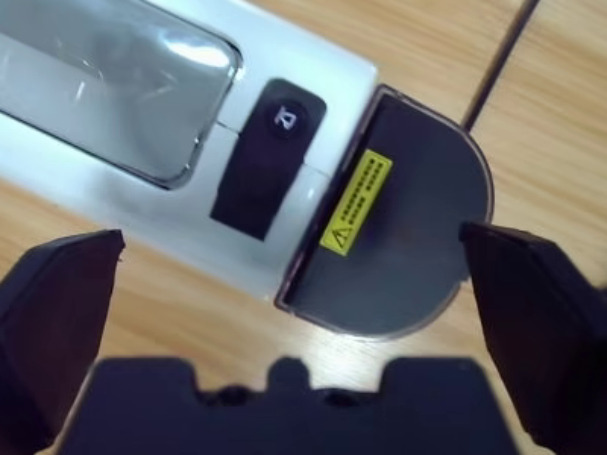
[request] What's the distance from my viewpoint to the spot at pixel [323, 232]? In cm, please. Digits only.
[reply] 19.3
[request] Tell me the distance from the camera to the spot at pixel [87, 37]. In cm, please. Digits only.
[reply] 13.9
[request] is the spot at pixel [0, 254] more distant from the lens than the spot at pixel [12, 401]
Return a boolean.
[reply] True
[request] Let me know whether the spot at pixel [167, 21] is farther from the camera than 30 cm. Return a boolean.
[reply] False
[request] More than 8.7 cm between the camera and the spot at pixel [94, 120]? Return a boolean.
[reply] True
